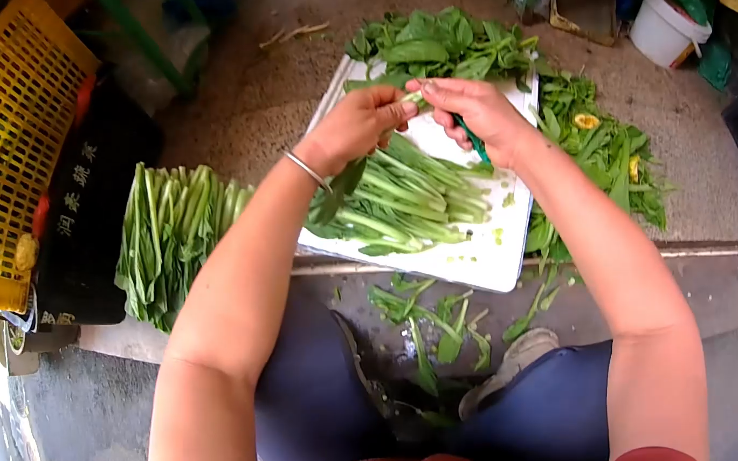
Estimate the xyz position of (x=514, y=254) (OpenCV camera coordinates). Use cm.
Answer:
(22.7, 3.5, 48.7)

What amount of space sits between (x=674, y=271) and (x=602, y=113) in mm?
443

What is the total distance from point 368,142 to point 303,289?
49.3 centimetres

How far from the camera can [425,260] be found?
517 mm

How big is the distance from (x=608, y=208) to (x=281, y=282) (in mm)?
282

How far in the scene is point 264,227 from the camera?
0.255 metres

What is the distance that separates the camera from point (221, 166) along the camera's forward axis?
2.313 ft

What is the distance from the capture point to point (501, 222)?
0.510 meters

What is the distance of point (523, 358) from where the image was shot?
53.0 cm

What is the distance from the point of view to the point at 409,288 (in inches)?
26.26

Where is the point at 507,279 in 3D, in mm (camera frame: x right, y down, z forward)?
(212, 73, 475)

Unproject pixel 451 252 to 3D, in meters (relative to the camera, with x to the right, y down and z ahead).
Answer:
(0.131, 0.034, 0.516)

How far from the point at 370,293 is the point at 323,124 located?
45.9 cm

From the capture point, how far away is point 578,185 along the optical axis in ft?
0.789

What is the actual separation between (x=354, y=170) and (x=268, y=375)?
0.769 ft

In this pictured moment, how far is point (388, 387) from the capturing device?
27.27 inches

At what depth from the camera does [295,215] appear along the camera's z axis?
27.7cm
